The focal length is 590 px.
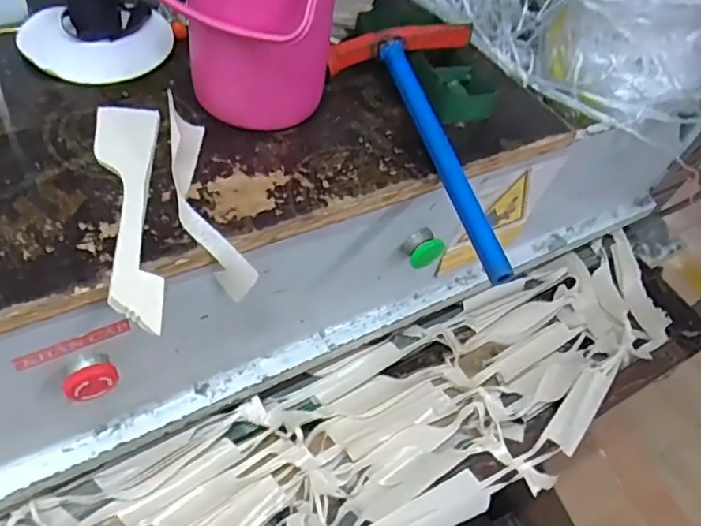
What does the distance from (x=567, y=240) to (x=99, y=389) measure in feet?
2.10

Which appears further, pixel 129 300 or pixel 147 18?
pixel 147 18

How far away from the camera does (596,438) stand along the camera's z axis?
1516 millimetres

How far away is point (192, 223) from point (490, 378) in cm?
42.8

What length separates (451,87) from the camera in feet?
1.96

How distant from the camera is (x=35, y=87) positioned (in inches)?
20.21

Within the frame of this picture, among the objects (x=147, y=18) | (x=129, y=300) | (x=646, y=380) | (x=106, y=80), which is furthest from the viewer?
(x=646, y=380)

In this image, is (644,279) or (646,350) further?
(644,279)

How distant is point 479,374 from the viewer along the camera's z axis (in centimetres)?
71.1

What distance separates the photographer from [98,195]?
439mm

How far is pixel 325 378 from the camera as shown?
68.0 centimetres

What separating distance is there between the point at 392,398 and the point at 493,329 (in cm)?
17.6

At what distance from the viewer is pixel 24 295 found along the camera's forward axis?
37.6 cm

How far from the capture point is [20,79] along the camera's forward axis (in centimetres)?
51.6

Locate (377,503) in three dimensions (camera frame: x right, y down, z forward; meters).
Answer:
(0.028, 0.244, 0.600)

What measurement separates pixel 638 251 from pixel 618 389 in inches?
13.69

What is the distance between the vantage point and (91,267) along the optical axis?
39.7 centimetres

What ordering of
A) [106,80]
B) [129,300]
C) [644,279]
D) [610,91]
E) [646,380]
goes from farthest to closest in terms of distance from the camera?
[644,279] → [646,380] → [610,91] → [106,80] → [129,300]

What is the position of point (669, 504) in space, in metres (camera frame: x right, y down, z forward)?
(0.786, 0.596, 1.463)

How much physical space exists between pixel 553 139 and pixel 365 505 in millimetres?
412

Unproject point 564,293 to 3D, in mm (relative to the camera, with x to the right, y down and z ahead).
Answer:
(297, 43, 819)

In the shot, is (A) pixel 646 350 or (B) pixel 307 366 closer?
(B) pixel 307 366

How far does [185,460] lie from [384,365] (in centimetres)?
24.5
